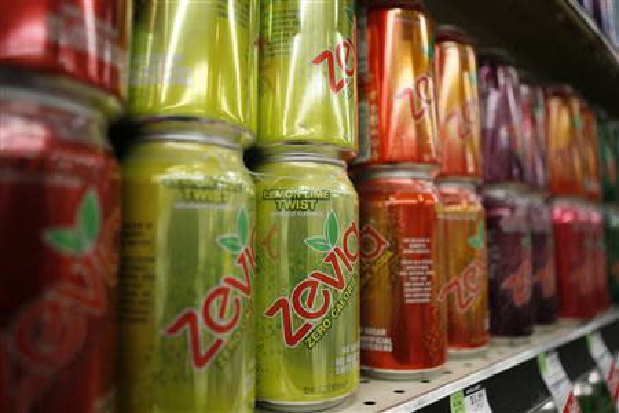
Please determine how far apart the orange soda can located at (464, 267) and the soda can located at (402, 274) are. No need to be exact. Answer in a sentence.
The actual distance between the orange soda can located at (464, 267) and the soda can located at (402, 274) is close to 0.08 metres.
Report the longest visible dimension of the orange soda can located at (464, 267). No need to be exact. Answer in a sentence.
Along its longest axis, the orange soda can located at (464, 267) measures 0.12 metres.
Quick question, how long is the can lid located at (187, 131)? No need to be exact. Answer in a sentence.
The longest visible dimension of the can lid located at (187, 131) is 0.05 metres.
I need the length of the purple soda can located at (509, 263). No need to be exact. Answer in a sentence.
Tip to tip, the purple soda can located at (509, 263) measures about 0.11 metres.
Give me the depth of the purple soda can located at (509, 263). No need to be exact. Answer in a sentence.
Looking through the camera, the purple soda can located at (509, 263) is about 0.56 metres away.
